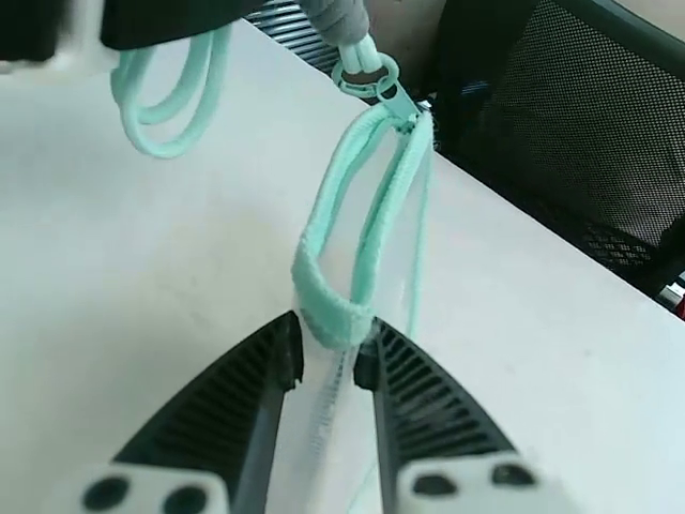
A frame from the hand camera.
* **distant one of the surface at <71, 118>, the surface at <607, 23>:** the surface at <607, 23>
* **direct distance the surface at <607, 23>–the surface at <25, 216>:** 0.619m
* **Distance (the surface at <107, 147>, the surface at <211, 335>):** 0.164m
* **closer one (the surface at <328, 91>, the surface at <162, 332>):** the surface at <162, 332>
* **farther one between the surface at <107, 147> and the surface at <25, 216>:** the surface at <107, 147>
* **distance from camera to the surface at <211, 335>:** 0.293m
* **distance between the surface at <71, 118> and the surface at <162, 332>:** 0.185m
